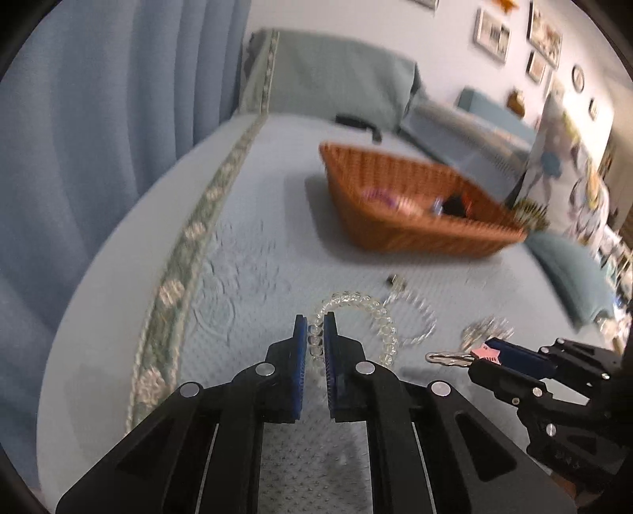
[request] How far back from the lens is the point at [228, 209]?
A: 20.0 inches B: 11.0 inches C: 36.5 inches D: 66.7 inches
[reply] B
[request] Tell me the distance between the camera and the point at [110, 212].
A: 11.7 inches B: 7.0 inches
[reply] A
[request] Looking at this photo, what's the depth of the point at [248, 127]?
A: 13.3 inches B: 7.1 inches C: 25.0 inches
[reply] C
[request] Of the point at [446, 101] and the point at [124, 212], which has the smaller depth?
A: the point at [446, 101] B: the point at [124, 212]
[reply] B
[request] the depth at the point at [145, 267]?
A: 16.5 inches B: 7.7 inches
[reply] B
